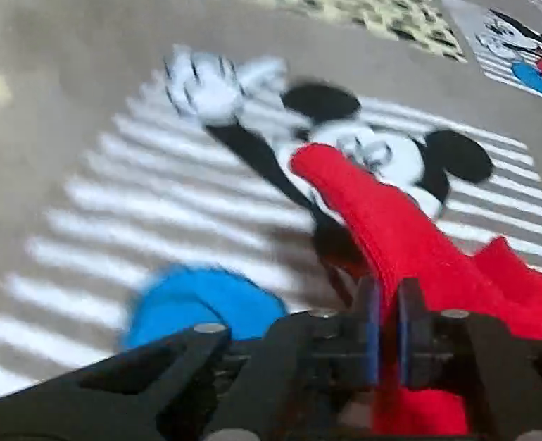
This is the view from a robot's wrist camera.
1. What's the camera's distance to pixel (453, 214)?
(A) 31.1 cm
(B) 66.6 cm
(A)
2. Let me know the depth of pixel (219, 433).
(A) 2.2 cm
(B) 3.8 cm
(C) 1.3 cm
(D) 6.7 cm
(D)
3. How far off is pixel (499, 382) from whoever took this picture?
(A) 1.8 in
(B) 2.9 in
(B)
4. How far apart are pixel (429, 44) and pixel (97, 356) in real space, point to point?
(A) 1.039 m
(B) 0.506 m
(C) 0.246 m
(B)
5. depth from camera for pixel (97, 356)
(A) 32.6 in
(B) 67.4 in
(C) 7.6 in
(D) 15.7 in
(C)
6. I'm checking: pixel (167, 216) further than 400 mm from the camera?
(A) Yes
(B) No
(B)
